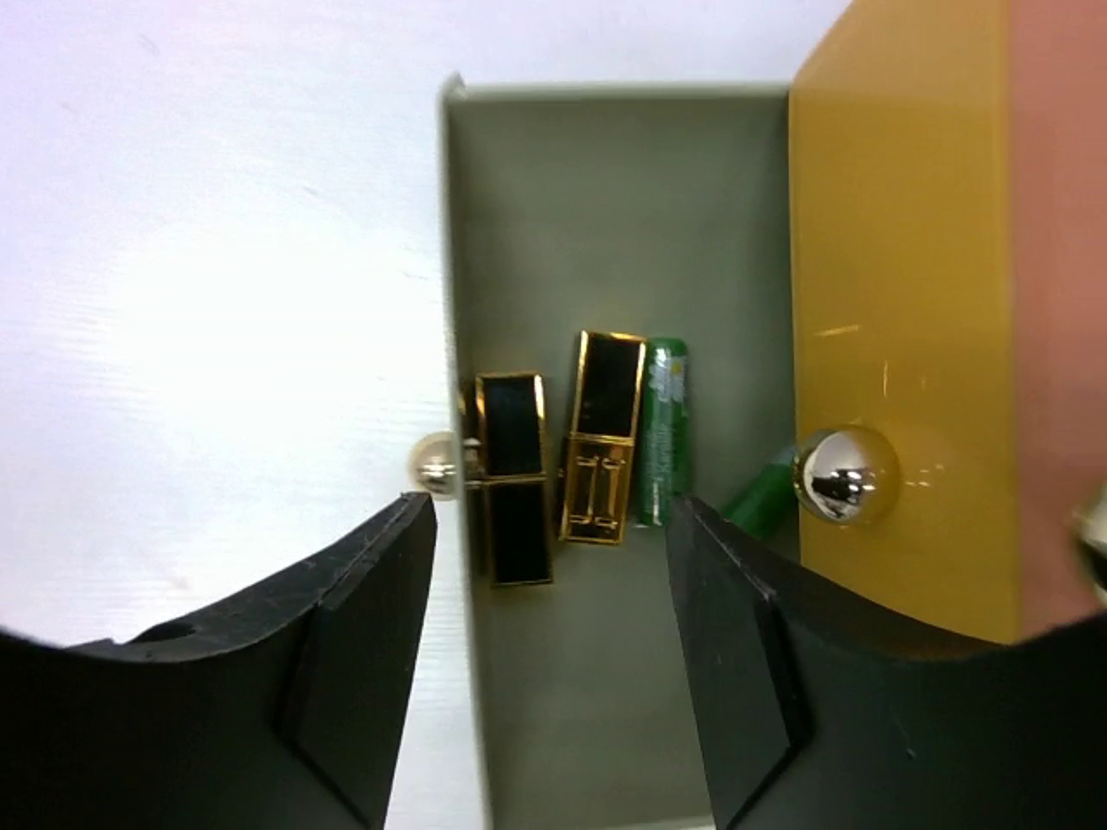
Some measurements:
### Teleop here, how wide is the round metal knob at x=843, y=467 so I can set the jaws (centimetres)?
2.2 centimetres

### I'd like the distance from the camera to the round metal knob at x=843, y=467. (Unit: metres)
0.146 metres

